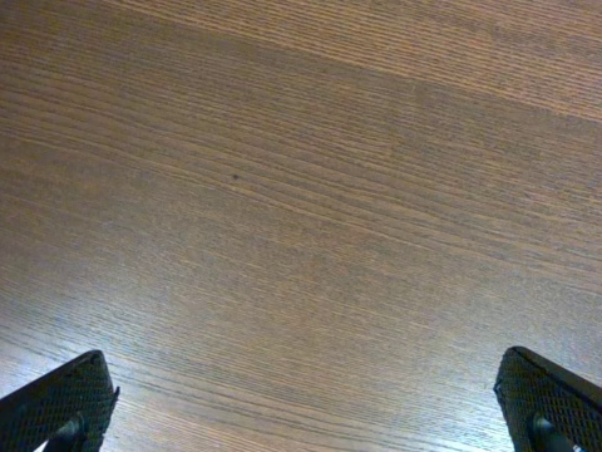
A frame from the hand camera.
### What depth does the camera see the point at (203, 190) at?
(A) 0.290 m
(B) 0.133 m
(C) 0.634 m
A

### Given 0.2 m, is the point at (235, 78) nearer the camera than that?
(A) Yes
(B) No
B

### Please determine how far apart the point at (401, 219) and the point at (546, 317) are.
(A) 0.117 m
(B) 0.523 m
(C) 0.247 m
(D) 1.109 m
A

### The point at (265, 399) — depth?
(A) 0.125 m
(B) 0.300 m
(C) 0.194 m
B

### Find the distance between the point at (430, 173) and the camera.
(A) 0.268 m
(B) 0.491 m
A

### the depth at the point at (561, 344)?
(A) 0.180 m
(B) 0.398 m
(C) 0.267 m
C

